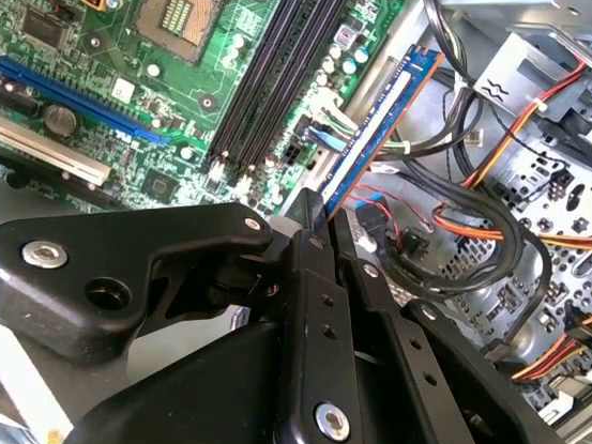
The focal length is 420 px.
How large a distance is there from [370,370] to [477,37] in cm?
26.4

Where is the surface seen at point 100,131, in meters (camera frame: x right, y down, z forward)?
(-0.133, -0.062, 0.289)

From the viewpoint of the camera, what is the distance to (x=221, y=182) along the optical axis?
31.0 cm

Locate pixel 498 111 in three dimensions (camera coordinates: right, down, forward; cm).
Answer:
(12.1, -6.6, 25.3)

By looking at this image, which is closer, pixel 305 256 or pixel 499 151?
pixel 305 256

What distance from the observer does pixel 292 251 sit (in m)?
0.114

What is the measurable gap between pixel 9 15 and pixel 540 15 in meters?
0.290

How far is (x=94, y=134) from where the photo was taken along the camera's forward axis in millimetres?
290

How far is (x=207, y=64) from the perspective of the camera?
273mm

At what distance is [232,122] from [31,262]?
0.754ft

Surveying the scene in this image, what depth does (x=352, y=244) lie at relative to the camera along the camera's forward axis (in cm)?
14.2

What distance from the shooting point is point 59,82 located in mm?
273

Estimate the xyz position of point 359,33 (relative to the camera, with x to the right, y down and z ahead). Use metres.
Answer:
(0.040, -0.118, 0.267)

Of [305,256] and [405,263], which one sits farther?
[405,263]

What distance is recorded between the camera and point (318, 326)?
0.269ft

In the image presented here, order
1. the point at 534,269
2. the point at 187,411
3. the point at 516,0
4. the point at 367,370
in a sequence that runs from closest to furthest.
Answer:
the point at 187,411 → the point at 367,370 → the point at 516,0 → the point at 534,269

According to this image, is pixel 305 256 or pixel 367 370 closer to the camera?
pixel 367 370

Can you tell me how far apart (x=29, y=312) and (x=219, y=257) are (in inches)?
1.73

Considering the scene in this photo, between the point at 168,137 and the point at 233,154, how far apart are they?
0.152 ft

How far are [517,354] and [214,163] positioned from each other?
0.226 meters

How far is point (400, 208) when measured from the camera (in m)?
0.331

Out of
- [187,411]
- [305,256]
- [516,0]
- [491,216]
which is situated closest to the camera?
[187,411]

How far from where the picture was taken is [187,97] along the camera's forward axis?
282 mm
